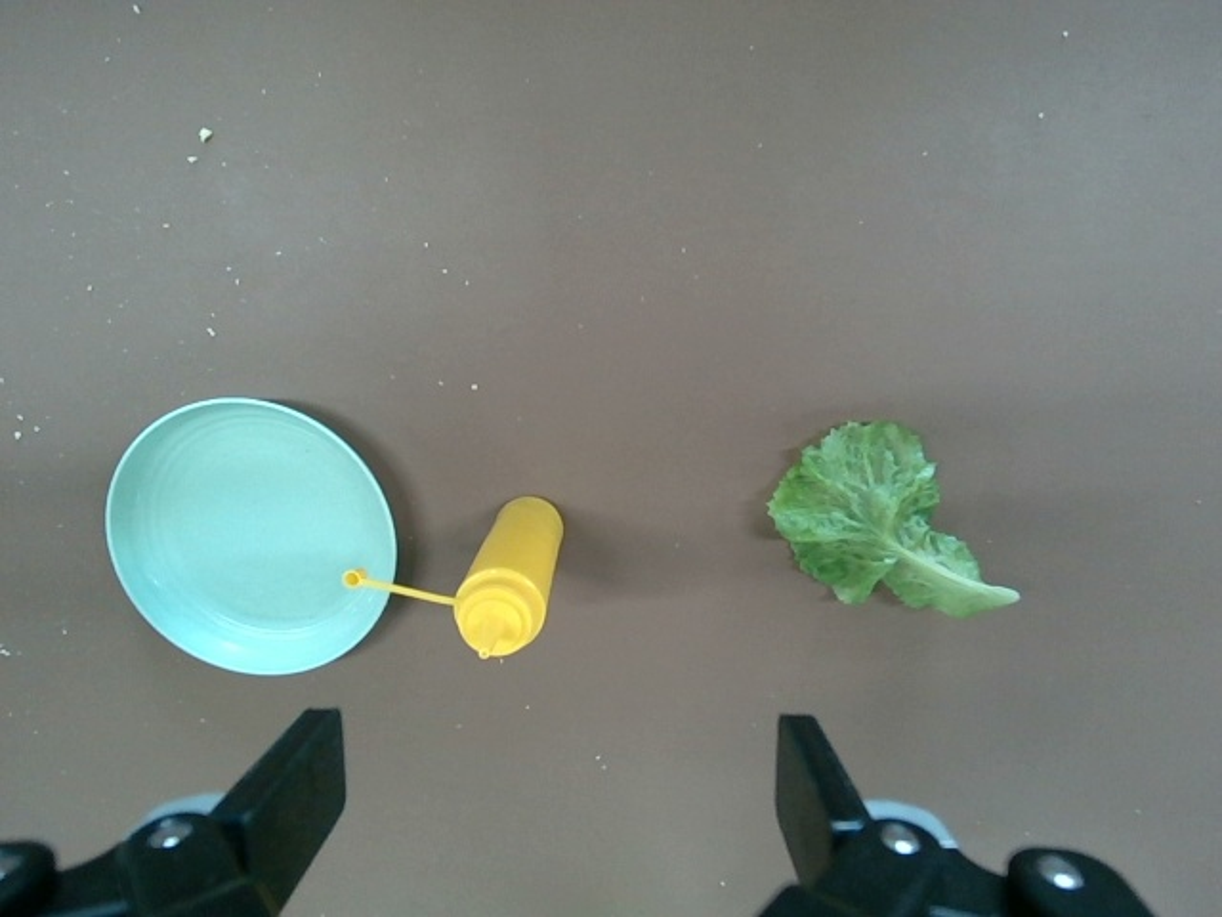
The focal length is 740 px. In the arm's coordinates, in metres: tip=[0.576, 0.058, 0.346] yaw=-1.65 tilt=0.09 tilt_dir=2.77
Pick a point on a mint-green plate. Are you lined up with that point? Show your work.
Mint-green plate: at (243, 507)
Going straight down, the gripper lands at: (608, 445)
Gap right in the image ≈ -0.257 m
Gap up in the image ≈ -0.040 m
Image right, in the arm's axes = (cos(yaw), sin(yaw)) = (cos(-1.65), sin(-1.65)) = (-0.079, -0.997)
Image up, in the arm's axes = (-sin(yaw), cos(yaw)) = (0.997, -0.079)
Move = gap right × image right + gap up × image up = -0.257 × (-0.079, -0.997) + (-0.040) × (0.997, -0.079) = (-0.020, 0.259) m
Target = tip + move = (0.576, 0.058) + (-0.020, 0.259) = (0.556, 0.317) m
Length of the move = √((-0.020)² + 0.259²) = 0.260 m
Lined up (within 0.02 m)? 0.260 ≥ 0.02, so no
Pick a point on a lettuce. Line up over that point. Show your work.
Lettuce: at (850, 507)
Going straight down, the gripper lands at: (608, 445)
Gap right in the image ≈ 0.162 m
Gap up in the image ≈ -0.040 m
Image right, in the arm's axes = (cos(yaw), sin(yaw)) = (cos(-1.65), sin(-1.65)) = (-0.079, -0.997)
Image up, in the arm's axes = (-sin(yaw), cos(yaw)) = (0.997, -0.079)
Move = gap right × image right + gap up × image up = 0.162 × (-0.079, -0.997) + (-0.040) × (0.997, -0.079) = (-0.053, -0.158) m
Target = tip + move = (0.576, 0.058) + (-0.053, -0.158) = (0.523, -0.100) m
Length of the move = √((-0.053)² + (-0.158)²) = 0.167 m
Lined up before moving (within 0.02 m)? 0.167 ≥ 0.02, so no
